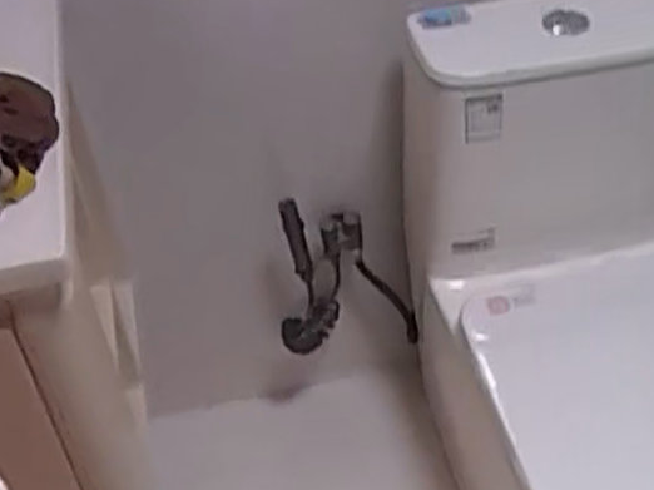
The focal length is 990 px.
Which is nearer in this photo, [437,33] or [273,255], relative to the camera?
[437,33]

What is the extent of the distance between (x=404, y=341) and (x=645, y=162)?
1.509 ft

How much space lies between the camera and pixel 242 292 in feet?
5.196

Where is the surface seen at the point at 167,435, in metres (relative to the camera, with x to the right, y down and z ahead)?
(-0.287, 0.343, 1.771)

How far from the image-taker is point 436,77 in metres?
1.224

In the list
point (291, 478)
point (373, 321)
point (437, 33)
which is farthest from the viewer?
point (291, 478)

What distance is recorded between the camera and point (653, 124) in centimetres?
132.7

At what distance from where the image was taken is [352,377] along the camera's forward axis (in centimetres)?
164.4

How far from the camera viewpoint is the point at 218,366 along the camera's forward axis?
1.693 meters

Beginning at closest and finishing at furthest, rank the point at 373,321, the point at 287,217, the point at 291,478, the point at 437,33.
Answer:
the point at 437,33
the point at 287,217
the point at 373,321
the point at 291,478

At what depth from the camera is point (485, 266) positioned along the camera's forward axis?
4.475 ft

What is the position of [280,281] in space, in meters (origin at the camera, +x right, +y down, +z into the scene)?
(-0.072, 0.057, 1.527)

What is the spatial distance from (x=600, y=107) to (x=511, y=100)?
0.115 metres

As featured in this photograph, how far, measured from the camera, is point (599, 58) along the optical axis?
1197 mm

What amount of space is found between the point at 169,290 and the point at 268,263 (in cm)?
21.6

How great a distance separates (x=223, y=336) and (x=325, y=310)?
0.617ft

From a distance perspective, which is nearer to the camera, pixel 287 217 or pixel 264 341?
pixel 287 217

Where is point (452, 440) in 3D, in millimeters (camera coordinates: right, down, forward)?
(199, 309, 1549)

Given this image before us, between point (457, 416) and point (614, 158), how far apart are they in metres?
0.454

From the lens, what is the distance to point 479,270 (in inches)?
53.78

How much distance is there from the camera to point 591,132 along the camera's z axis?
4.283ft

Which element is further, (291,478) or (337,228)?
(291,478)

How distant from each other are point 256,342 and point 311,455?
237mm
